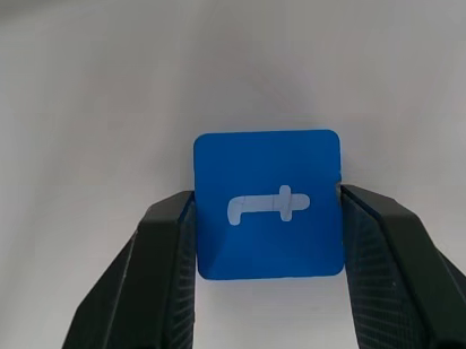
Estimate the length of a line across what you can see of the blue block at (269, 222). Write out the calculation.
Real span ~ 3.1 cm
Edge pixels: (266, 133), (271, 277)
Apparent span = sqrt((271 - 266)**2 + (277 - 133)**2) = 144 px
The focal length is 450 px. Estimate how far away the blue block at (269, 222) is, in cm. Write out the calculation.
Depth = focal length * real span / apparent span = 450 * 3.1 / 144 = 9.7 cm
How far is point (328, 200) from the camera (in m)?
0.10
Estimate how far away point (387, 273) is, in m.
0.07
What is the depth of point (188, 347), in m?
0.07
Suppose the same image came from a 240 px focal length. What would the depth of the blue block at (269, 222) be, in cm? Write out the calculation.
Depth = focal length * real span / apparent span = 240 * 3.1 / 144 = 5.2 cm
